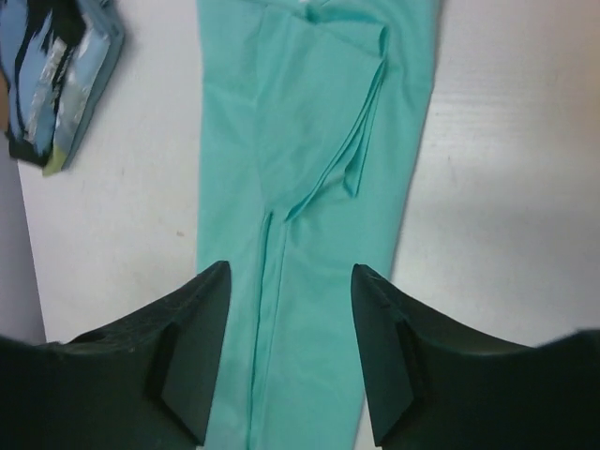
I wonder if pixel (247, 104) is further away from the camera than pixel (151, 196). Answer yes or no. no
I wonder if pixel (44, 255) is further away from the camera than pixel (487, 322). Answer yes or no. yes
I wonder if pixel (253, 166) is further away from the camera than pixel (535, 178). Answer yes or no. yes
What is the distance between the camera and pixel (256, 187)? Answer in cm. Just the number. 38.7
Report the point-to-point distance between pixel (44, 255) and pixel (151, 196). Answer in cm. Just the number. 33.1
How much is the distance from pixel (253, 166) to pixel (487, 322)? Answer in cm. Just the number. 25.8
